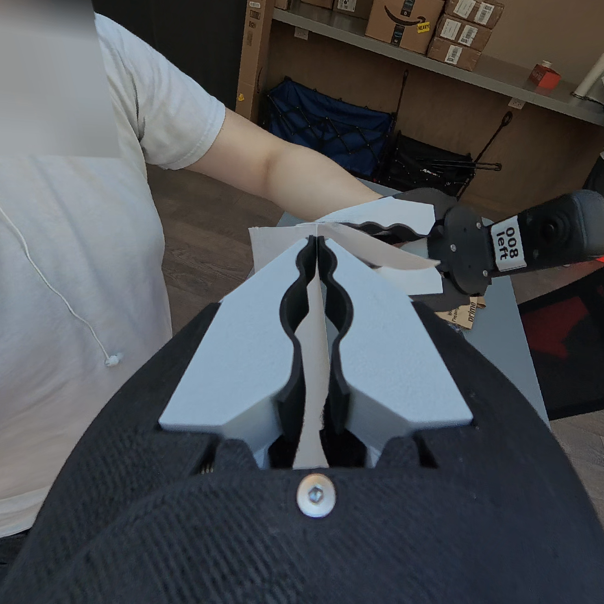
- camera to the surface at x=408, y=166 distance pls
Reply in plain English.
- Close to 8.4ft.
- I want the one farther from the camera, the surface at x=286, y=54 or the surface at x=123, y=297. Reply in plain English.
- The surface at x=286, y=54 is further.
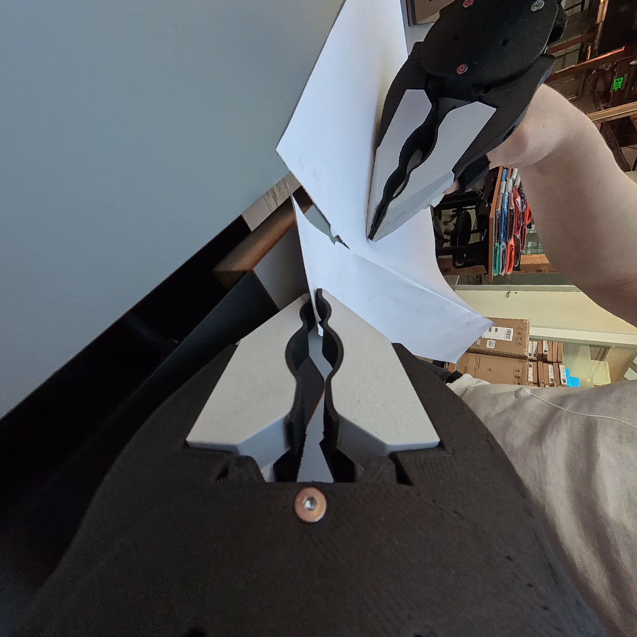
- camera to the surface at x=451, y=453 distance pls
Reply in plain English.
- Close to 0.2ft.
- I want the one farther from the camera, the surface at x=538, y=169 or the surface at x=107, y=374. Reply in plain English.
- The surface at x=538, y=169 is further.
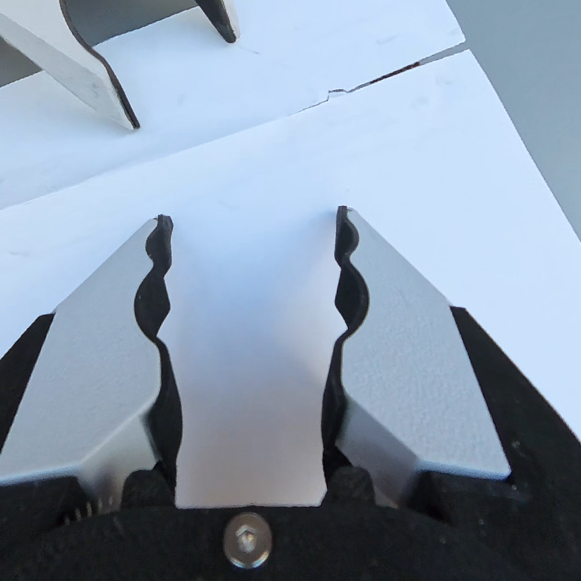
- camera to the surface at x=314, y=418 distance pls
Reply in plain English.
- Close to 0.5ft.
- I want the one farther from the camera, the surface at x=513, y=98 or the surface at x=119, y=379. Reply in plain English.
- The surface at x=513, y=98 is further.
